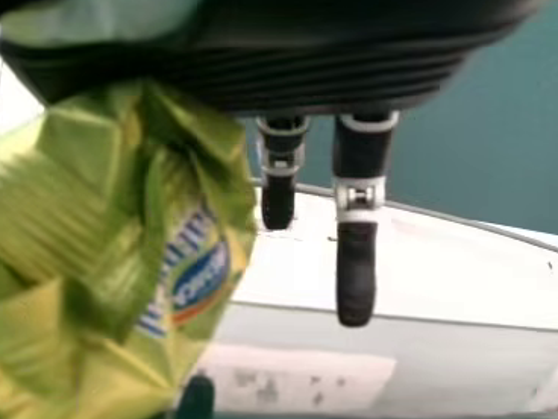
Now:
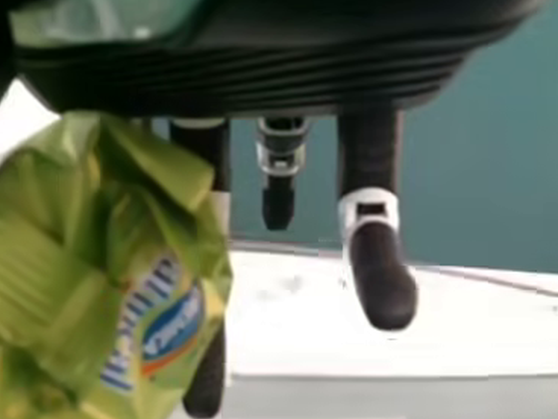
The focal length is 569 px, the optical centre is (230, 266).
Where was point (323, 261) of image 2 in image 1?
[323, 198]
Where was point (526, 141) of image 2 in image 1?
[531, 101]
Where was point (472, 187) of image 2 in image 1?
[473, 140]
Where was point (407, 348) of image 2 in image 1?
[399, 289]
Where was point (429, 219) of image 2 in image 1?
[429, 168]
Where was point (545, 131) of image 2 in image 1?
[549, 92]
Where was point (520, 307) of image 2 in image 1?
[515, 260]
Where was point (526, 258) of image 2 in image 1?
[524, 216]
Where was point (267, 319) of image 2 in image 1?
[261, 250]
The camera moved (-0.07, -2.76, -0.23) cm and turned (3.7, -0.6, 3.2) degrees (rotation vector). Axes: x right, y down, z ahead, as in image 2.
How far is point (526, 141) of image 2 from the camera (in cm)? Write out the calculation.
In image 1: (531, 101)
Lens distortion: too large to triangulate
Depth ≈ 61.5 cm
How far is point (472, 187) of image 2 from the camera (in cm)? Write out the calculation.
In image 1: (473, 140)
Lens distortion: too large to triangulate
Depth ≈ 60.0 cm
